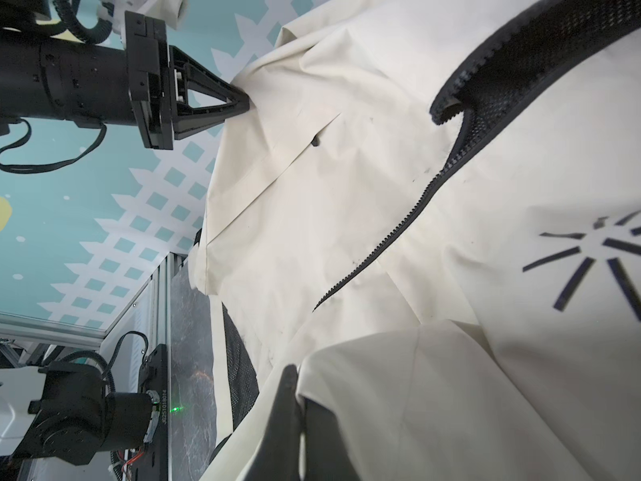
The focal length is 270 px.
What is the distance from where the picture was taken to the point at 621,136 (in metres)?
0.10

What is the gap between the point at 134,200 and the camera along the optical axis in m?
0.49

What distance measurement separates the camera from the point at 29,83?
0.609 feet

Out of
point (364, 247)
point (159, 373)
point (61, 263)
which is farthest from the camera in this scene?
point (61, 263)

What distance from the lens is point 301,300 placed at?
0.28 metres

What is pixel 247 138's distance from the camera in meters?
0.30

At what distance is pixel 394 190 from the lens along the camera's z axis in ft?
0.77

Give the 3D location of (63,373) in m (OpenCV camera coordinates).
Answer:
(-0.314, 0.151, 0.311)

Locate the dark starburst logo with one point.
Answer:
(599, 253)

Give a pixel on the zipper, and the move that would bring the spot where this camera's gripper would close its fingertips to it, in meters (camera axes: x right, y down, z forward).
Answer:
[410,221], offset (0.073, -0.062, 0.113)

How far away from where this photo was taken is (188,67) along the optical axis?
0.23m

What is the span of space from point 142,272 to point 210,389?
38.0 cm

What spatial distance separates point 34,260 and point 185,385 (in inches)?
15.68

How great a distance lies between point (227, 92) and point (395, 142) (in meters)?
0.17

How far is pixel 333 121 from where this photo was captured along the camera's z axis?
0.27 metres

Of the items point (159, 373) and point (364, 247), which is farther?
point (159, 373)

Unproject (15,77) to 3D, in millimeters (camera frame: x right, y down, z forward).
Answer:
(-226, -112, 181)

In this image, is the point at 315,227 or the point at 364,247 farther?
the point at 315,227

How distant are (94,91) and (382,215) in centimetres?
25.4
